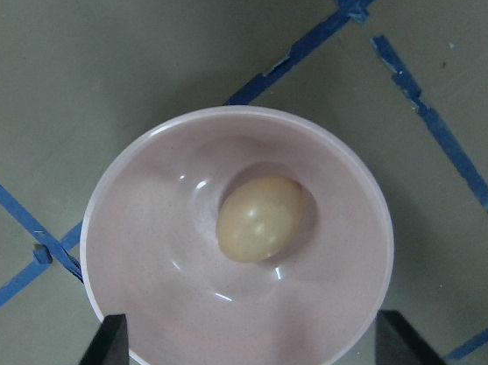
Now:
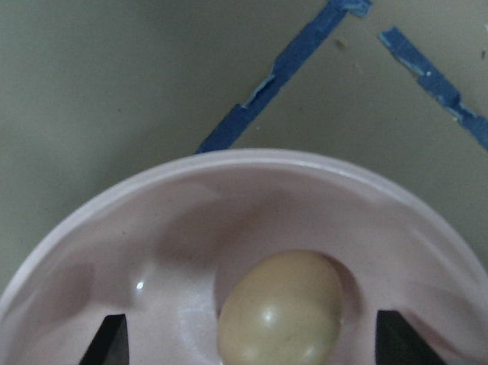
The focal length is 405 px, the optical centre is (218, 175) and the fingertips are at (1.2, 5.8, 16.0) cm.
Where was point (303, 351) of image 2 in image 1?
[270, 237]
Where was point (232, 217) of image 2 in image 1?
[244, 149]
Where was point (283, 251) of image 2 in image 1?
[272, 176]
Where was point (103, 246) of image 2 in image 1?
[159, 152]
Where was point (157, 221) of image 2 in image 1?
[194, 143]
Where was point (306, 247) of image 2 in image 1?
[289, 177]
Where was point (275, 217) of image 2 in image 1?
[272, 154]
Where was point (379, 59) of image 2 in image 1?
[367, 56]
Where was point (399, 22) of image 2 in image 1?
[386, 32]
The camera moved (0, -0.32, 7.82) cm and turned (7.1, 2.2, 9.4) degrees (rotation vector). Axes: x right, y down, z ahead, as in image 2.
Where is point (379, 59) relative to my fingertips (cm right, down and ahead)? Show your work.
Match in image 1: (367, 56)
Lens distortion: small
With the camera's turn undone = (367, 56) rotated by (-7.1, -2.2, -9.4) degrees = (329, 89)
Shift in x = 329 - 379 = -50 px
Pixels from centre = 329 - 218 = 111 px
Depth = (focal length × move right - pixels from centre × move ahead) / shift = (405 × 0 - 111 × 7.82) / (-50) = (0 - 868.02) / (-50) = -868.02 / (-50) = 17.4 cm
Right of the camera = (x - centre x) × depth / focal length = (379 - 218) × 17.4 / 405 = 6.9 cm
Down from the camera = (y - centre y) × depth / focal length = (59 - 175) × 17.4 / 405 = -5.0 cm
Offset = (right, down, depth) - fingertips = (6.9, -5.0, 17.4) - (1.2, 5.8, 16.0) = (5.7, -10.8, 1.4) cm
Would closing now pinch that exact spot? no
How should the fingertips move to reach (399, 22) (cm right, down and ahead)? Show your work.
Match in image 1: (386, 32)
Lens distortion: small
With the camera's turn undone = (386, 32) rotated by (-7.1, -2.2, -9.4) degrees = (342, 65)
Shift in x = 342 - 399 = -57 px
Pixels from centre = 342 - 218 = 124 px
Depth = (focal length × move right - pixels from centre × move ahead) / shift = (405 × 0 - 124 × 7.82) / (-57) = (0 - 969.68) / (-57) = -969.68 / (-57) = 17.0 cm
Right of the camera = (x - centre x) × depth / focal length = (399 - 218) × 17.0 / 405 = 7.6 cm
Down from the camera = (y - centre y) × depth / focal length = (22 - 175) × 17.0 / 405 = -6.4 cm
Offset = (right, down, depth) - fingertips = (7.6, -6.4, 17.0) - (1.2, 5.8, 16.0) = (6.4, -12.2, 1.0) cm
Would closing now pinch that exact spot? no
